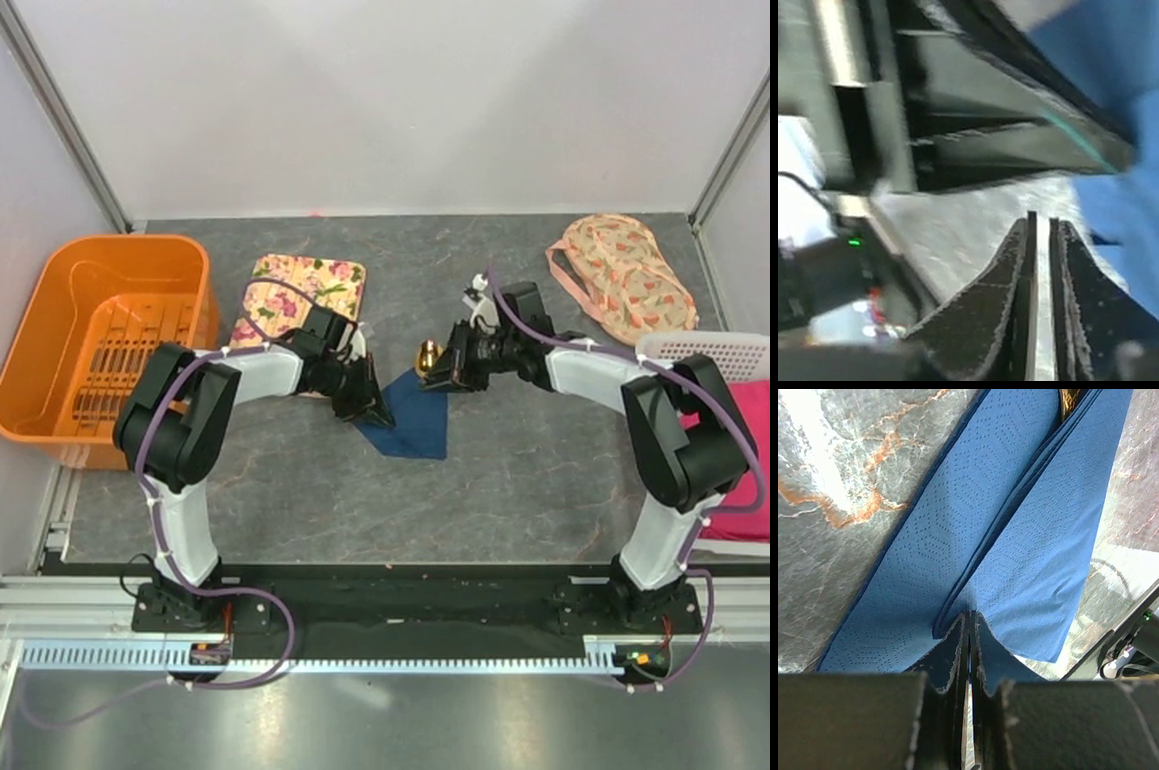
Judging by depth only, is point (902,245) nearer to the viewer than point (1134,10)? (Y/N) N
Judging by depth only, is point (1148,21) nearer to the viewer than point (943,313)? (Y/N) N
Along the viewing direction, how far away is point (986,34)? Maybe 197 mm.
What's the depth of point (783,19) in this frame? Approximately 178 mm.
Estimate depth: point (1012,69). Estimated at 198 mm.
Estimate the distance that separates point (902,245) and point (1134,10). roughly 341 mm
